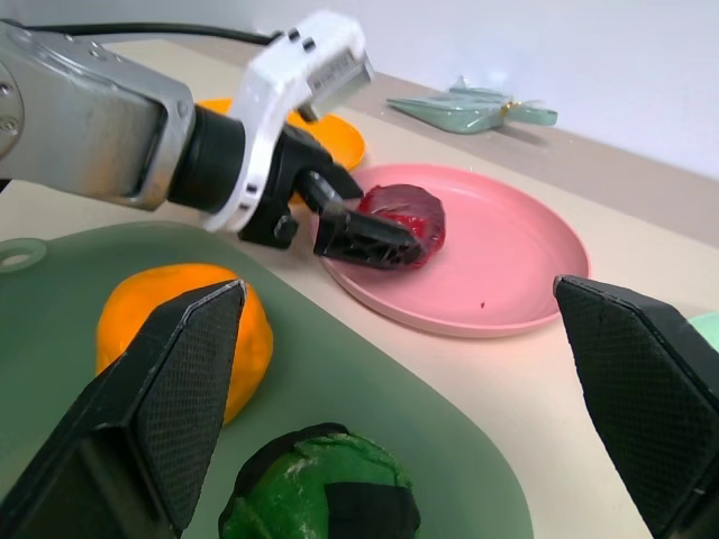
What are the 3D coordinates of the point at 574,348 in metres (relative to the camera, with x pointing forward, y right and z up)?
(0.094, 0.047, -0.017)

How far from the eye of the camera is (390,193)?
294 millimetres

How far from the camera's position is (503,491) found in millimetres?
186

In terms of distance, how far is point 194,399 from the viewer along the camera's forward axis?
74 millimetres

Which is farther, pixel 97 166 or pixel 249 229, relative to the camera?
pixel 249 229

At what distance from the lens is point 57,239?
0.285m

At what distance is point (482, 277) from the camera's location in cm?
30.0

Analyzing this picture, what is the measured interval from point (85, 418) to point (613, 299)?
86 mm

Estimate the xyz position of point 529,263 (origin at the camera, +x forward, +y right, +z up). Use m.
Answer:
(0.319, 0.127, 0.004)

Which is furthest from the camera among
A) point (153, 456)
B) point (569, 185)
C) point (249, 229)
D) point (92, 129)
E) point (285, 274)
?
point (569, 185)

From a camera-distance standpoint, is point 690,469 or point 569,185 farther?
point 569,185

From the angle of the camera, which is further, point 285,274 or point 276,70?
point 285,274

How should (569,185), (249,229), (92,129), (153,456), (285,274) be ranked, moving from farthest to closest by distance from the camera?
(569,185) → (285,274) → (249,229) → (92,129) → (153,456)

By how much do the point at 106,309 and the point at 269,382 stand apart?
0.264ft

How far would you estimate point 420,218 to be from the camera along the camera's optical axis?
11.39 inches

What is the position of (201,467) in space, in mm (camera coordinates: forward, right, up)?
(77, -26, -35)

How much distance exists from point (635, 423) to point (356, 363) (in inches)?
6.65

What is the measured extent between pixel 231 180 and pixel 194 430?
14.9 cm

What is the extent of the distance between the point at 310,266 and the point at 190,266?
0.111 metres

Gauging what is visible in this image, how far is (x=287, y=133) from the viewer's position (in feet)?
0.720

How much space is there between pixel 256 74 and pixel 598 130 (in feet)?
1.728

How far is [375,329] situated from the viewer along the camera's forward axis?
25.7cm

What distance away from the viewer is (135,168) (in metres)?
0.181
